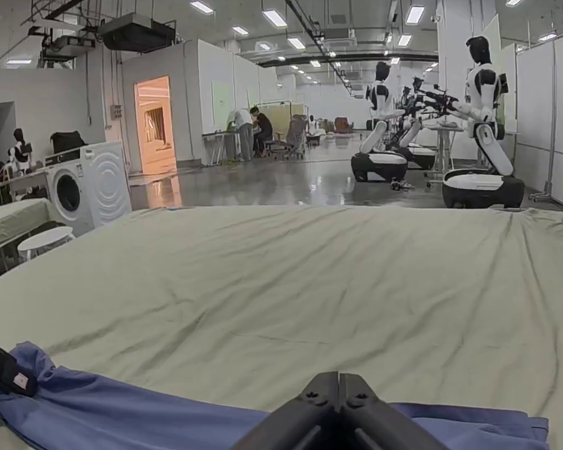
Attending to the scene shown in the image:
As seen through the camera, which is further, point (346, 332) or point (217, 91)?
point (217, 91)

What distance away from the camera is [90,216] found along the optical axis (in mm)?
2565

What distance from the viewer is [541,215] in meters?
0.868

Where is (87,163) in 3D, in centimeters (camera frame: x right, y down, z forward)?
(-172.8, -55.2, 247.4)

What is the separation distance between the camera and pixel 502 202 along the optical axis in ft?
7.074

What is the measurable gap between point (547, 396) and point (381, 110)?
3925mm

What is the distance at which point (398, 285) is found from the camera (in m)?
0.551

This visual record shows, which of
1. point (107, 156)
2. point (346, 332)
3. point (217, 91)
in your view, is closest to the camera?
point (346, 332)

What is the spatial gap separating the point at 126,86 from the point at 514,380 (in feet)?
30.130

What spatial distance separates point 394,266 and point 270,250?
306 millimetres

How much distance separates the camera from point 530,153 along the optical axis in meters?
2.990

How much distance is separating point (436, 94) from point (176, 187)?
14.298ft

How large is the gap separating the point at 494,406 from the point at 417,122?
5.143 meters

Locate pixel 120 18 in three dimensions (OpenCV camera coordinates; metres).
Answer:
(-3.582, -4.334, 5.328)

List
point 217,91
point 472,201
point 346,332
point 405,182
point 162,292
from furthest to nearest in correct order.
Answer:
point 217,91 > point 405,182 > point 472,201 > point 162,292 > point 346,332

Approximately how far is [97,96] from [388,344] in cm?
856.9

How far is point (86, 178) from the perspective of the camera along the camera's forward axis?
2475 mm

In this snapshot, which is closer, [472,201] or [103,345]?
[103,345]

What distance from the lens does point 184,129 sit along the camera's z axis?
24.474 ft

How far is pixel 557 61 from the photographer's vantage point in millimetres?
2115

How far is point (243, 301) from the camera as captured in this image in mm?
556

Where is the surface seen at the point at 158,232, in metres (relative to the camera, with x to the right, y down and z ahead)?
(-0.420, 0.020, 1.044)

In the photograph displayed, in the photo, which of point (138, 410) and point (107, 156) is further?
point (107, 156)
